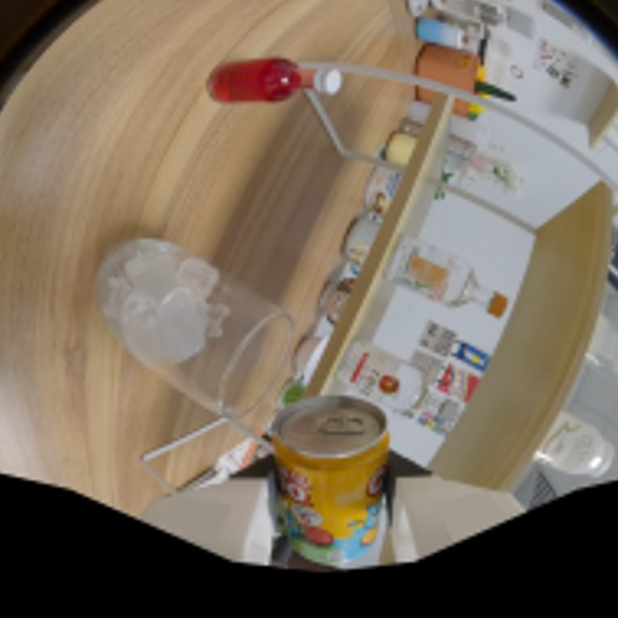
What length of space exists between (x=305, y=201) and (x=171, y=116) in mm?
252

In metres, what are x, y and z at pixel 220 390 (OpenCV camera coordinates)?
(-0.038, 0.035, 0.114)

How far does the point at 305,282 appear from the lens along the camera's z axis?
1.692 feet

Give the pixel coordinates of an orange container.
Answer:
(443, 67)

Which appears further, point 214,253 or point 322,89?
point 214,253

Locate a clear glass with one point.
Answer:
(194, 328)

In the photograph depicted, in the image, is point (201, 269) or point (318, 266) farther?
point (318, 266)

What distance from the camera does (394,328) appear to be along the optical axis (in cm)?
193.1

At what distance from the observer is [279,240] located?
37.0 centimetres

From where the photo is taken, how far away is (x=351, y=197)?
529 millimetres

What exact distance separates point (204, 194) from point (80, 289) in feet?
0.424

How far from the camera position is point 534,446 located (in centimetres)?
13.5

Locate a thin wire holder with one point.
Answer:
[325, 125]

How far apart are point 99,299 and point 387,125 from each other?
1.992 ft

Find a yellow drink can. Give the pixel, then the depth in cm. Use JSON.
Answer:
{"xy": [331, 469], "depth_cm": 8.6}

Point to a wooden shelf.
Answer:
(570, 276)

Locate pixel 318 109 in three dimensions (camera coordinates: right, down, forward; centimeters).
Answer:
(0.8, -24.3, 28.4)

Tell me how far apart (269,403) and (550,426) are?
0.589 meters

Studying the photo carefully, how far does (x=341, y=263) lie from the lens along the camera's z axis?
0.662 m

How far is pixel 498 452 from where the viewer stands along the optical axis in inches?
6.98

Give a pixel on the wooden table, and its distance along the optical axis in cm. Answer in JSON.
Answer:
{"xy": [138, 145], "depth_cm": 14.0}

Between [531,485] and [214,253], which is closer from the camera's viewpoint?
[214,253]

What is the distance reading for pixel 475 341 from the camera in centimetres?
173.2
